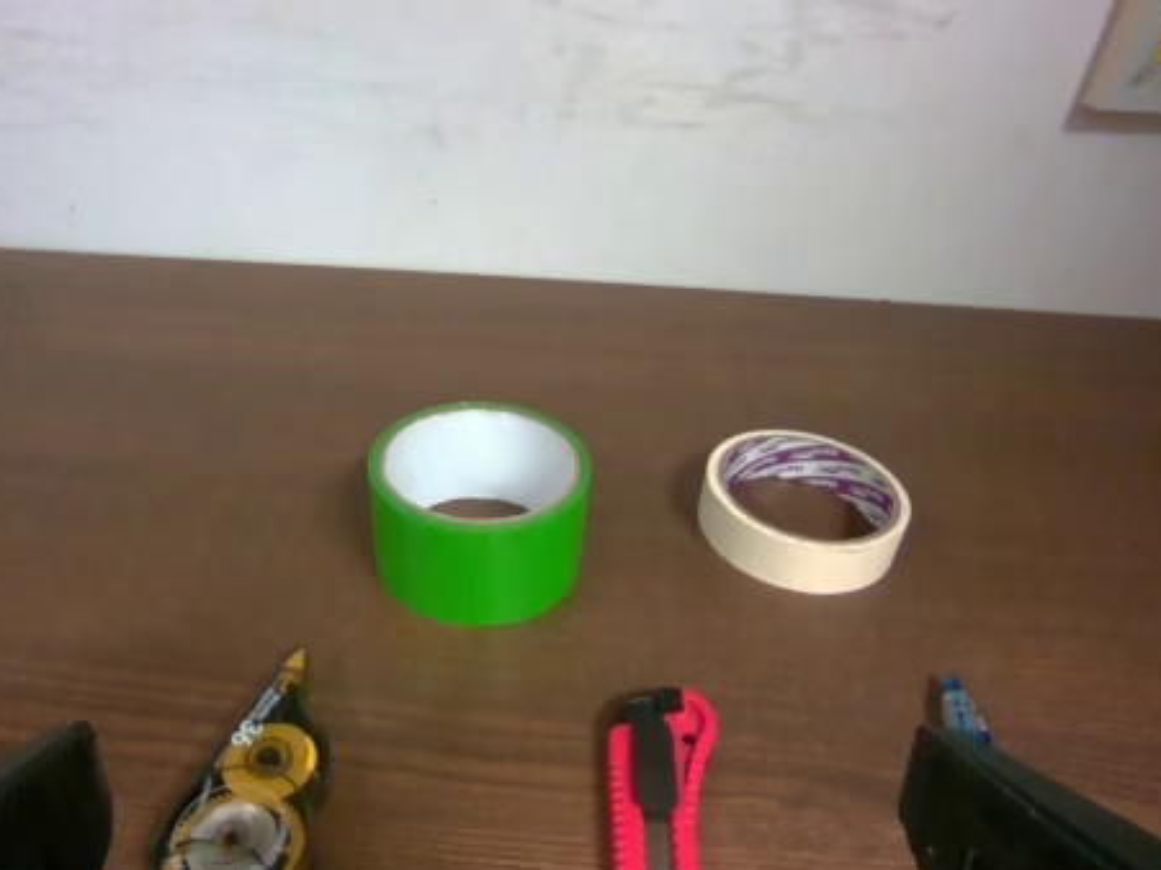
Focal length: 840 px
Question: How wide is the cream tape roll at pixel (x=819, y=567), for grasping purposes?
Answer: 0.085 m.

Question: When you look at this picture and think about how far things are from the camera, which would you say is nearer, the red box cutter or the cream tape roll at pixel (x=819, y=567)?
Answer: The red box cutter.

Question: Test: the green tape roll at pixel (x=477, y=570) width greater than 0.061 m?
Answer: Yes.

